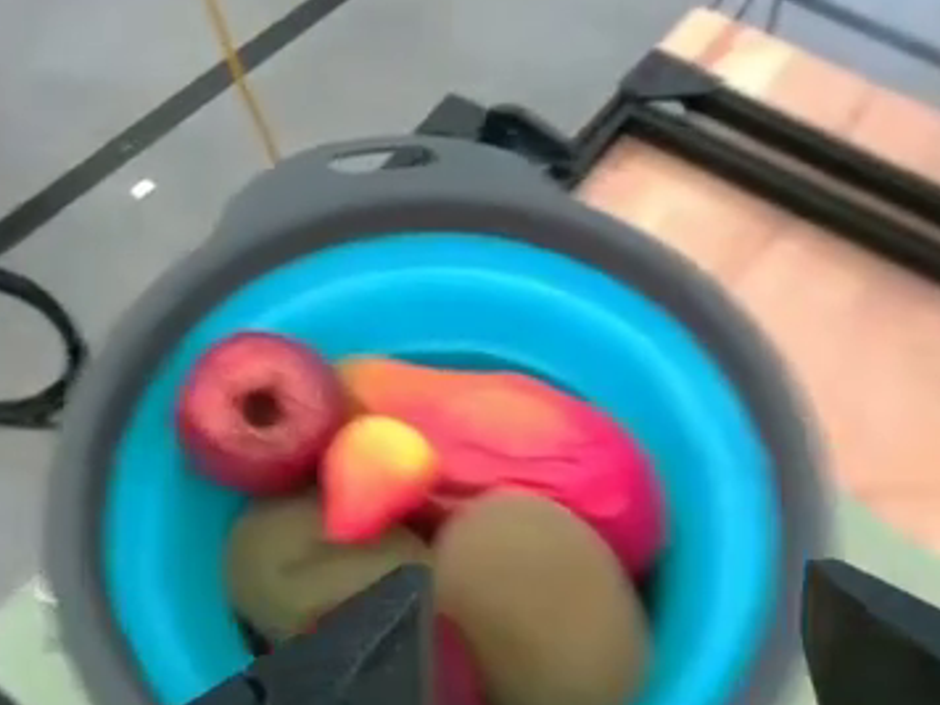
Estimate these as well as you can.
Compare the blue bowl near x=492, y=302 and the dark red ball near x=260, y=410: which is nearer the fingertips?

Pretty sure it's the dark red ball.

